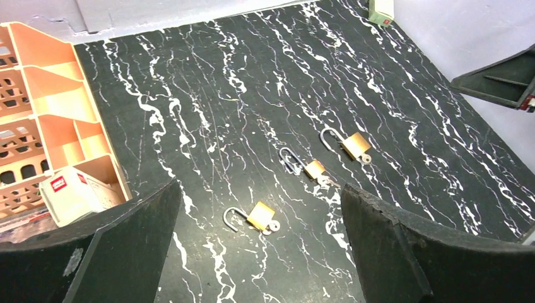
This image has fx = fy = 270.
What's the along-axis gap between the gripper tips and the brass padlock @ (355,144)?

Around 26 centimeters forward.

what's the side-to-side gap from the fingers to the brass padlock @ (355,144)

Maybe 18 centimeters right.

